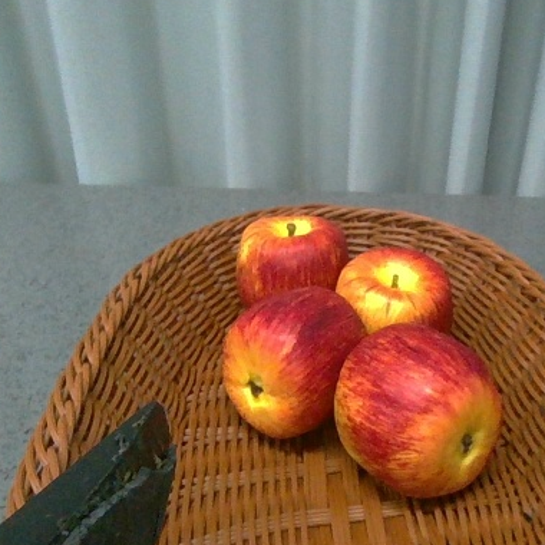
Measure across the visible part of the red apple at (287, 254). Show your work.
True size ≈ 6.6 cm
Edges: (236, 265), (346, 243)
Apparent size = √((346 − 236)² + (265 − 243)²) = 112 px
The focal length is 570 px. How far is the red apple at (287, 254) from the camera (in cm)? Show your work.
Depth = focal length × true size / apparent size = 570 × 6.6 / 112 = 33.6 cm
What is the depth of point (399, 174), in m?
0.66
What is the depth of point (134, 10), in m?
0.57
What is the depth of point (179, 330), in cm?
33.7
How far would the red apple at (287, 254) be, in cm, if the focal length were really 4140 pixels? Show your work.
Depth = focal length × true size / apparent size = 4140 × 6.6 / 112 = 244.0 cm
